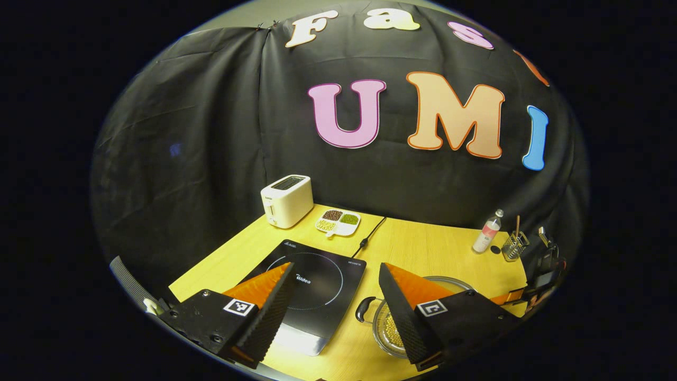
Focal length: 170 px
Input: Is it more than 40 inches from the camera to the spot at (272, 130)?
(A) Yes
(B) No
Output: B
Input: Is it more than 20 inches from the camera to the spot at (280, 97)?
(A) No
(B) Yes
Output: B
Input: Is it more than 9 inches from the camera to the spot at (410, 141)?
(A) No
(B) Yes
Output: B
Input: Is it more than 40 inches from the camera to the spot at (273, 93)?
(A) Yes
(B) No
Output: B
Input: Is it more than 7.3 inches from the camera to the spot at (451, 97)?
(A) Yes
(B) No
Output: A
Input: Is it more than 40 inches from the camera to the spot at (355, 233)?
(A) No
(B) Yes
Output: A
